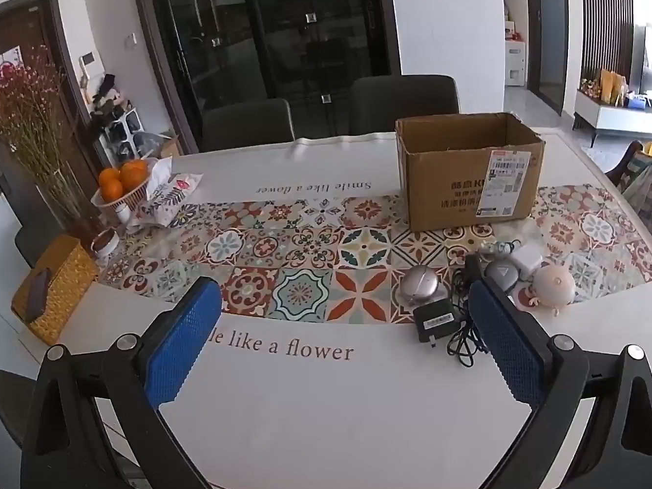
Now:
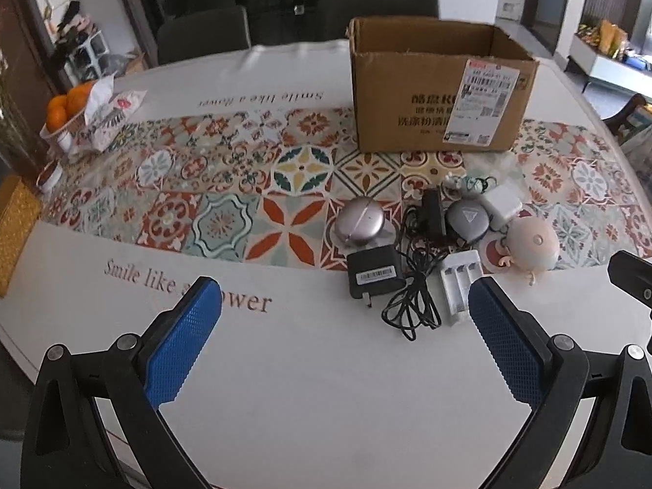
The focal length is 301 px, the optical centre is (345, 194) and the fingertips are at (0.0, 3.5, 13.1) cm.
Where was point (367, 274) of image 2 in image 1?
[432, 321]
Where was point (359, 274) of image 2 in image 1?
[425, 321]
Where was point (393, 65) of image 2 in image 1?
[437, 161]
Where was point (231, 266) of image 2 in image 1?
[314, 326]
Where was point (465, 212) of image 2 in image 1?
[499, 269]
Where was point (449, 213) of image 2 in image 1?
[487, 271]
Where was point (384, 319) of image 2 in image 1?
[448, 351]
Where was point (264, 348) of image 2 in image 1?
[350, 387]
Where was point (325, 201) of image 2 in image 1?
[387, 272]
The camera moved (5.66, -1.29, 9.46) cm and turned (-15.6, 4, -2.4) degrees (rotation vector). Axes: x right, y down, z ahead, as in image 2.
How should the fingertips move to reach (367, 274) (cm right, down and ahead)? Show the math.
Match in image 1: (432, 321)
Lens distortion: too large to triangulate
Depth ≈ 28.2 cm
Right of the camera ≈ 2.1 cm
Down from the camera ≈ 7.7 cm
From the fingertips = (right, down, depth) - fingertips = (2.1, 7.7, 28.2) - (0.0, 3.5, 13.1) = (2.1, 4.2, 15.1) cm
Between the fingers? no
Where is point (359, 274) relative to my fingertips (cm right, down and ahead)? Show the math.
Match in image 1: (425, 321)
Lens distortion: too large to triangulate
Depth ≈ 28.4 cm
Right of the camera ≈ 1.4 cm
Down from the camera ≈ 7.8 cm
From the fingertips = (right, down, depth) - fingertips = (1.4, 7.8, 28.4) - (0.0, 3.5, 13.1) = (1.4, 4.3, 15.3) cm
Between the fingers? no
